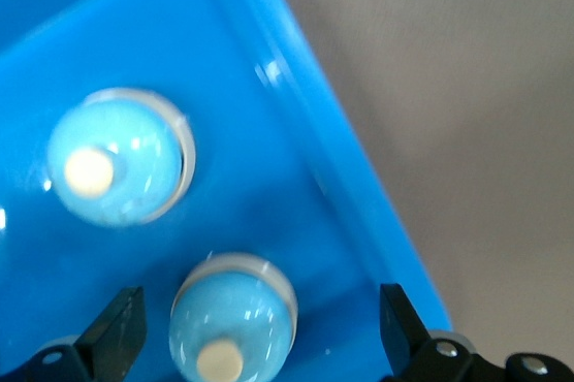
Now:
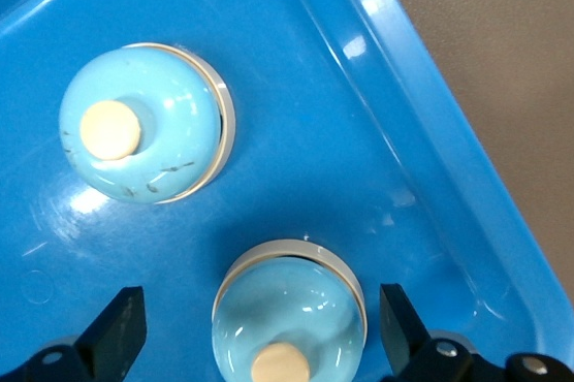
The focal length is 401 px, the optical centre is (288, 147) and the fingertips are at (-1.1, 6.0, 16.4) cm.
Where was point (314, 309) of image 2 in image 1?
[251, 312]
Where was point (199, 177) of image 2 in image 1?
[163, 204]
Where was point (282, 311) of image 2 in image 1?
[225, 315]
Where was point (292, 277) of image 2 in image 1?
[235, 287]
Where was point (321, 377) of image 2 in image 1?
[253, 366]
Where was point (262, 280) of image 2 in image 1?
[211, 289]
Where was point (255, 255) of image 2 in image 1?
[208, 267]
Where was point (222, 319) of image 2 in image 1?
[177, 320]
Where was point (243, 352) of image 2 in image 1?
[192, 347]
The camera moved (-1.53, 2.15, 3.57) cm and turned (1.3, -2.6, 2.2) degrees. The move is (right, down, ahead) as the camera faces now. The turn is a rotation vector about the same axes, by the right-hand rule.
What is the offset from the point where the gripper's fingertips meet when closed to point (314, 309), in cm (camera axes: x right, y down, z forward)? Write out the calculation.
In image 1: (251, 312)
Lens distortion: small
Corrected for the turn = (251, 312) rotated by (-1.3, 2.6, -2.2) degrees = (276, 323)
Disparity in x = 276 − 314 = -38 px
Pixels from centre = 276 − 288 = -12 px
Depth = (focal length × move right − pixels from centre × move ahead) / disparity = (401 × (-1.53) − (-12) × 3.57) / (-38) = (-613.53 − (-42.84)) / (-38) = -570.69 / (-38) = 15.0 cm
Right of the camera = (x − centre x) × depth / focal length = (314 − 288) × 15.0 / 401 = 1.0 cm
Down from the camera = (y − centre y) × depth / focal length = (309 − 147) × 15.0 / 401 = 6.1 cm
Offset = (right, down, depth) − fingertips = (1.0, 6.1, 15.0) − (-1.1, 6.0, 16.4) = (2.1, 0.1, -1.4) cm
Is that point where the fingertips would close? maybe
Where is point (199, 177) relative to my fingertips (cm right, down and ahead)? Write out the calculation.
In image 1: (163, 204)
Lens distortion: small
Corrected for the turn = (163, 204) rotated by (-1.3, 2.6, -2.2) degrees = (185, 217)
Disparity in y = 217 − 177 = 40 px
Pixels from centre = 217 − 147 = 70 px
Depth = (focal length × move down − pixels from centre × move ahead) / disparity = (401 × 2.15 − 70 × 3.57) / 40 = (862.15 − 249.9) / 40 = 612.25 / 40 = 15.3 cm
Right of the camera = (x − centre x) × depth / focal length = (199 − 288) × 15.3 / 401 = -3.4 cm
Down from the camera = (y − centre y) × depth / focal length = (177 − 147) × 15.3 / 401 = 1.1 cm
Offset = (right, down, depth) − fingertips = (-3.4, 1.1, 15.3) − (-1.1, 6.0, 16.4) = (-2.3, -4.9, -1.1) cm
Is that point where the fingertips would close? no
